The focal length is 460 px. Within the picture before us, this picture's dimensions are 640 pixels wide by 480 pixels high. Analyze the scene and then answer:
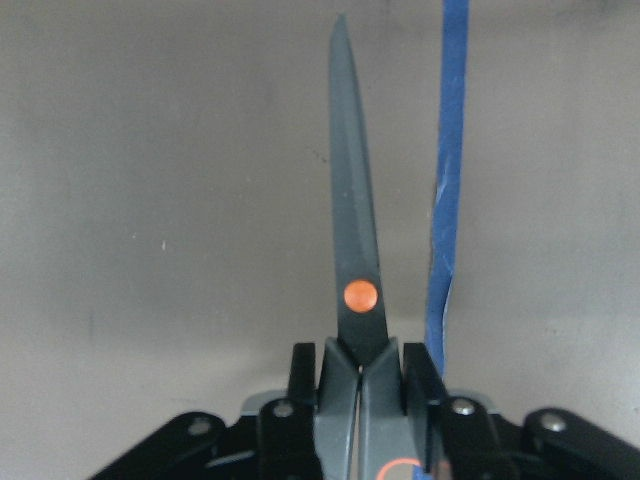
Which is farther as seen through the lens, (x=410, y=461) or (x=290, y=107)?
(x=290, y=107)

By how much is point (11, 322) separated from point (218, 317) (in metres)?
0.090

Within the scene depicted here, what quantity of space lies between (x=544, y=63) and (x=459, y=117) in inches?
1.56

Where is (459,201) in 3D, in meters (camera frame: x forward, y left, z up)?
(0.195, -0.057, 0.016)

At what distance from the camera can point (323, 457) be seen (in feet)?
0.452

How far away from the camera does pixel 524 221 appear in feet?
0.646

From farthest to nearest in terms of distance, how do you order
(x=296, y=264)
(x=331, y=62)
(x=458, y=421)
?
(x=296, y=264), (x=331, y=62), (x=458, y=421)

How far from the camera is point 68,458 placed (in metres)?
0.213

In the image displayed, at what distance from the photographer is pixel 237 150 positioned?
19.2 cm

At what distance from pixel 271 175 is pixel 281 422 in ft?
0.359

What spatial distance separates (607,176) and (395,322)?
0.355 feet

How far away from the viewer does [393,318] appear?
8.00 inches

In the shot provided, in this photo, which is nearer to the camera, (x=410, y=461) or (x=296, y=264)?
(x=410, y=461)

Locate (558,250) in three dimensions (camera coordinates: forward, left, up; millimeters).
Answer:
(199, -101, -5)

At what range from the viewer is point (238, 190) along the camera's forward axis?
19.4 cm

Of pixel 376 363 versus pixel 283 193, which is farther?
pixel 283 193

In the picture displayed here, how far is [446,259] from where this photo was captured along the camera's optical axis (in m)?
0.200

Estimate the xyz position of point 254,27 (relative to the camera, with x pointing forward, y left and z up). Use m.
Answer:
(0.183, 0.028, 0.084)

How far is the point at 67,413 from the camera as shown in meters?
0.210

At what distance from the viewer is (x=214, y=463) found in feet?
0.340

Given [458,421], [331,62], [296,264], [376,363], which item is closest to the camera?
[458,421]

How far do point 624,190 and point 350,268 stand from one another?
0.133m

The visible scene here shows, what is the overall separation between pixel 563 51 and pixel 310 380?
162 millimetres
